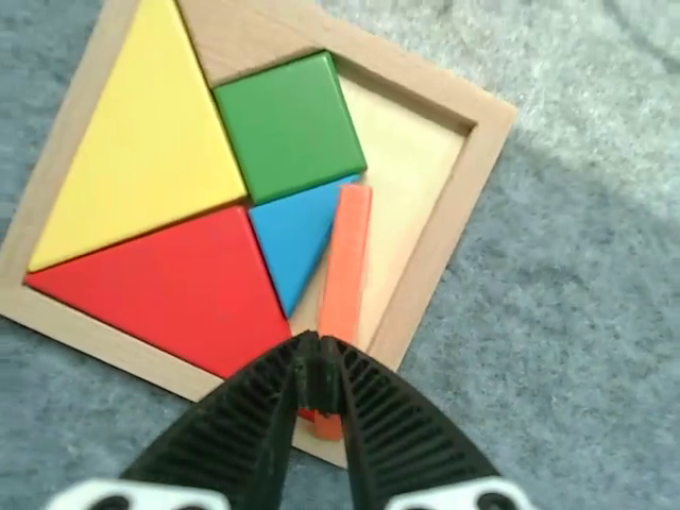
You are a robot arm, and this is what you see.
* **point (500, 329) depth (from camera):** 0.153 m
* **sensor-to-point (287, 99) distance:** 0.138 m
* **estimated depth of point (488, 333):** 0.153 m
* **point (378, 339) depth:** 0.144 m
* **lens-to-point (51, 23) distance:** 0.145 m
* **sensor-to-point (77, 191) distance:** 0.139 m
